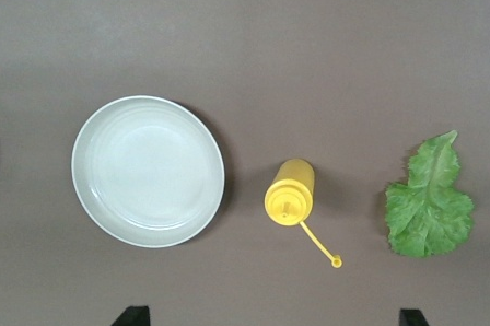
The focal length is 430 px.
**Does the plate seen at (147, 163) measure less than 45 centimetres from side to side? Return a boolean.**
True

**Next, the distance between the yellow squeeze bottle seen at (290, 193) and the plate seen at (147, 163). (Unit: centimetres)**
24.6

**Tell me the distance between the camera and the leaf. (Unit: centimetres)**
53.7

